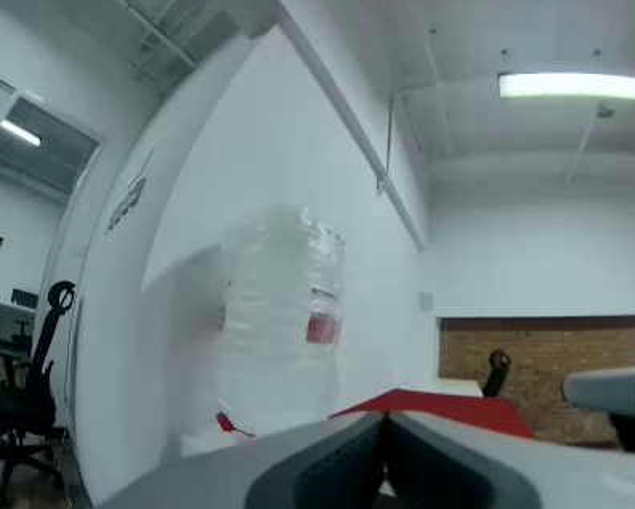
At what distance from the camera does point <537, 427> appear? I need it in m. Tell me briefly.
The camera sees point <537, 427> at a depth of 1.325m.
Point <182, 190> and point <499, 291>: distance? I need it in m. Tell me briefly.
The estimated distance from point <499, 291> to point <182, 190> is 2.457m.
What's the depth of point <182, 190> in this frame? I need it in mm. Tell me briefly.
The camera sees point <182, 190> at a depth of 514mm.
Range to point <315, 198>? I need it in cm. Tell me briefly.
In camera coordinates, point <315, 198> has a depth of 89.9cm.
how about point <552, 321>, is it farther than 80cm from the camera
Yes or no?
Yes
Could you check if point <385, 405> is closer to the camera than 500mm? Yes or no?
No
